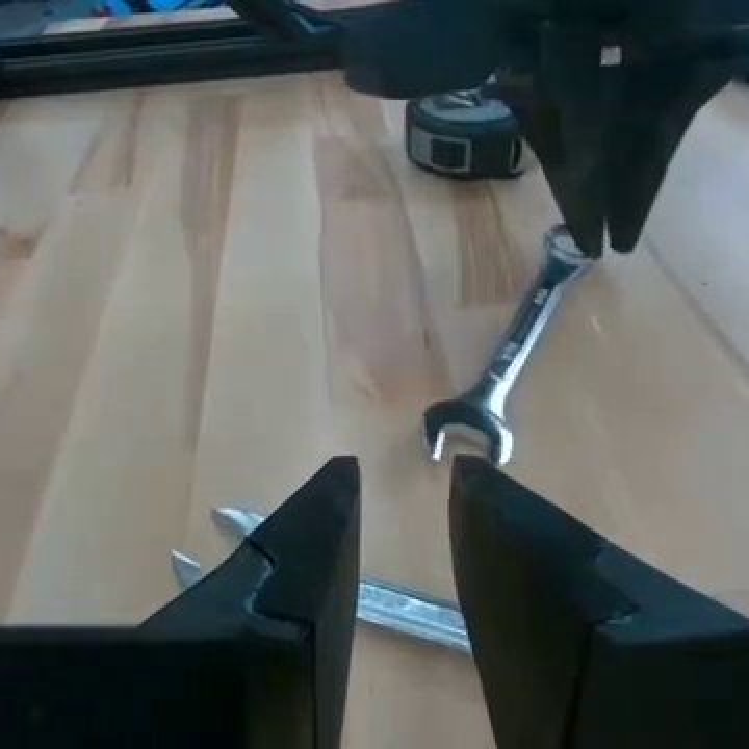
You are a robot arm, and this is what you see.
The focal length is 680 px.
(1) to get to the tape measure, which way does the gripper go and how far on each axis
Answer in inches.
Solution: right 1.5, up 1.7, forward 10.0
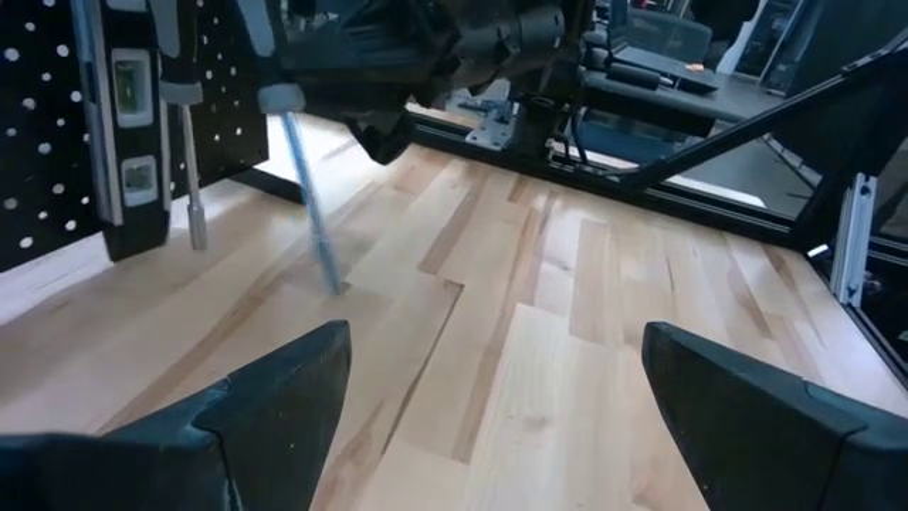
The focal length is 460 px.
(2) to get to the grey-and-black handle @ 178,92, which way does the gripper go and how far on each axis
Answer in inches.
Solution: left 6.8, up 2.2, forward 7.1
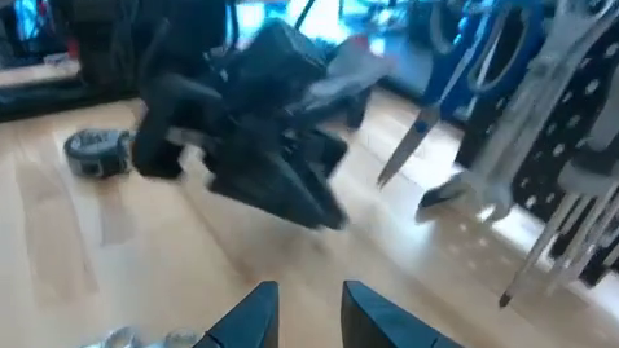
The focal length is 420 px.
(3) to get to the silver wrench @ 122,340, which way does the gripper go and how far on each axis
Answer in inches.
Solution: left 4.7, down 4.6, forward 5.6
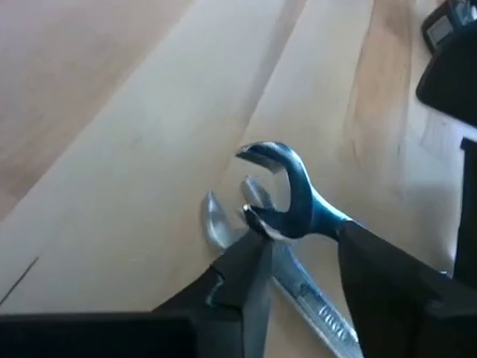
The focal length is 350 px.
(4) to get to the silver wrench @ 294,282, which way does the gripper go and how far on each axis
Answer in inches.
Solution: left 0.2, down 0.8, forward 0.1
